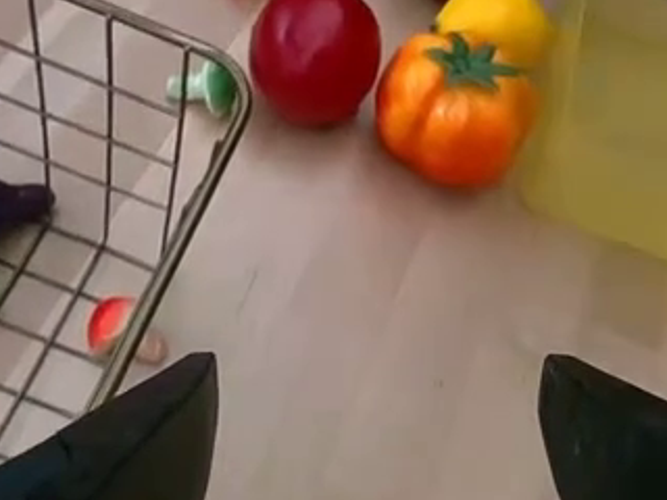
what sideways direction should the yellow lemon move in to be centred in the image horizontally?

Left

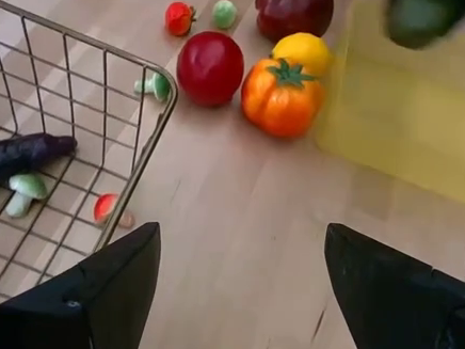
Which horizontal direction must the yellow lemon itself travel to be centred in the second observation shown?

Left

